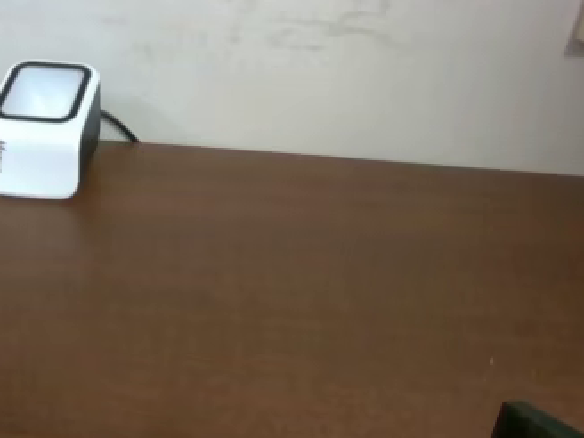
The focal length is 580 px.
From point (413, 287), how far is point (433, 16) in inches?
11.82

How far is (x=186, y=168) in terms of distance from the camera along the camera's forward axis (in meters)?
0.574

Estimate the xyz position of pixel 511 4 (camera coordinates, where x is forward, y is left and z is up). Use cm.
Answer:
(60.0, -21.4, 21.1)

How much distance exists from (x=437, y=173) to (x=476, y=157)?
7.0 cm

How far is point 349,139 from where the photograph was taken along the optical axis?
0.655m

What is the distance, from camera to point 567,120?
0.669 meters

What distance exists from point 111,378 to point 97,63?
37.8cm

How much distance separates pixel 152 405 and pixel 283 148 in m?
0.394

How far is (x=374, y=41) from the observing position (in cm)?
60.3

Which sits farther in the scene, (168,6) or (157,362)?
(168,6)

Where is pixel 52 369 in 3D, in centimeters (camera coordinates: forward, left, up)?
(31.6, 13.7, -8.7)

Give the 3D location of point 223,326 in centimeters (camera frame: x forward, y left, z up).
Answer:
(37.2, 4.5, -7.0)

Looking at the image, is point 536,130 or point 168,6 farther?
point 536,130

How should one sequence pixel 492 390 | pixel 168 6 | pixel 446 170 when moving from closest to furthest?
pixel 492 390, pixel 168 6, pixel 446 170

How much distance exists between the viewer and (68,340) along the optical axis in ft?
1.110

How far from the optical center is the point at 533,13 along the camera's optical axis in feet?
1.991

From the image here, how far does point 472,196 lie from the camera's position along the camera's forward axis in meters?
0.597

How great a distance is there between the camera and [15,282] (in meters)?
0.378

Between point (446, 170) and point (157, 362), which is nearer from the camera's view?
point (157, 362)

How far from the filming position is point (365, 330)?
0.391 meters

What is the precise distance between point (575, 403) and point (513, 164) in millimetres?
378

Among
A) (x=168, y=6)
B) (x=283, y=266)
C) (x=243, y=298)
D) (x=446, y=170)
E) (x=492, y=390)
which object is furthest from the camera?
(x=446, y=170)

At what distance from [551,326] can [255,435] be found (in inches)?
9.26
